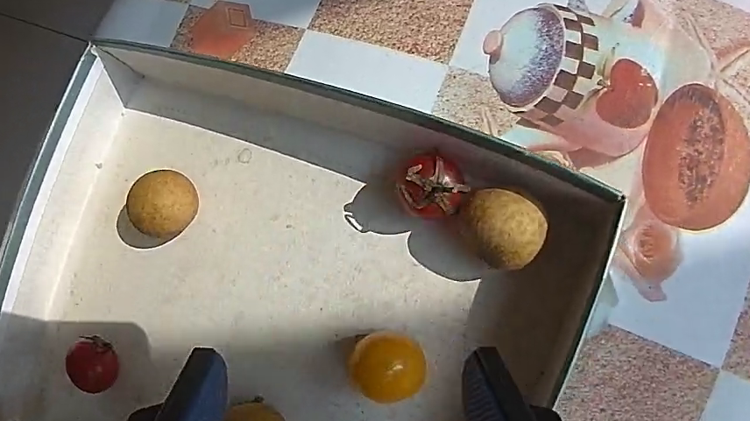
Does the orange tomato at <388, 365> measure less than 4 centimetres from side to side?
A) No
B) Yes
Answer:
B)
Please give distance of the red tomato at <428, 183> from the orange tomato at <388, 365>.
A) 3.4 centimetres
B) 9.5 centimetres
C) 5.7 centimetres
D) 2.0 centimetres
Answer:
C)
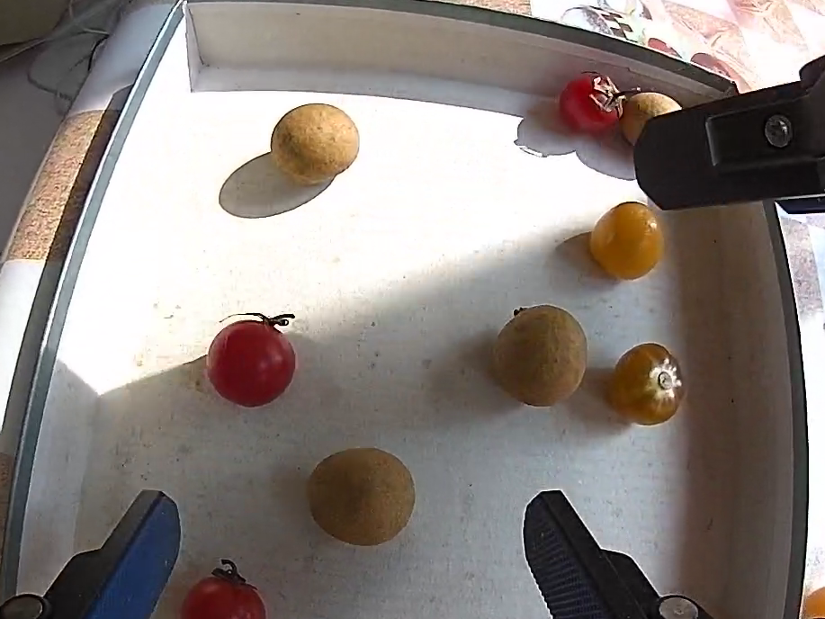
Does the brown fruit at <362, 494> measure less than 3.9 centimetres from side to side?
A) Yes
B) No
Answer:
A)
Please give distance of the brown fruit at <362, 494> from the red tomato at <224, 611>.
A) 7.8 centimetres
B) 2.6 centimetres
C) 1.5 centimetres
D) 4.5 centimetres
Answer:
D)
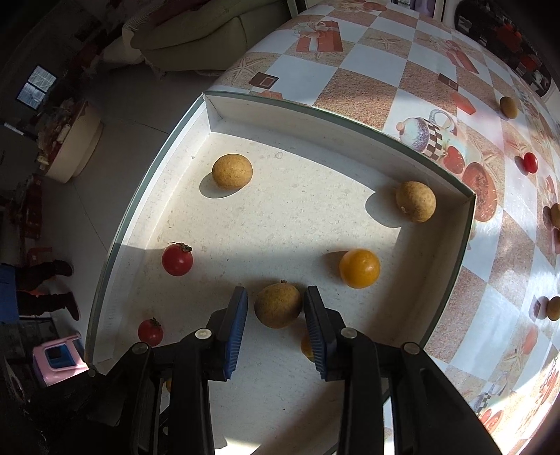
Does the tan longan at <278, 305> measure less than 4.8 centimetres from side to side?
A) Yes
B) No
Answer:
A)
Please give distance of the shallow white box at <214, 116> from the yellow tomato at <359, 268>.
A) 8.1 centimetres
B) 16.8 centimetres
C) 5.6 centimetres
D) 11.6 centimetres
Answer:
B)
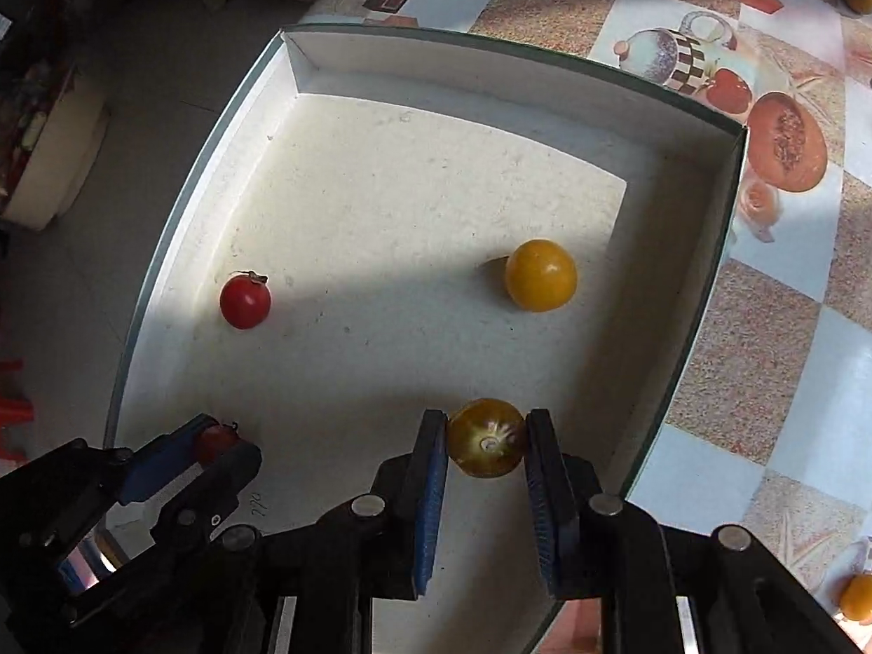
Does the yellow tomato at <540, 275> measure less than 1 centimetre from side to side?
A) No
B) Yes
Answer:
A)
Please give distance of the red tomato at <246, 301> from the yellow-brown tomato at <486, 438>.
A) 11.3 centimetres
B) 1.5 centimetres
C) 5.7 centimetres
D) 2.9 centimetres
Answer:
A)
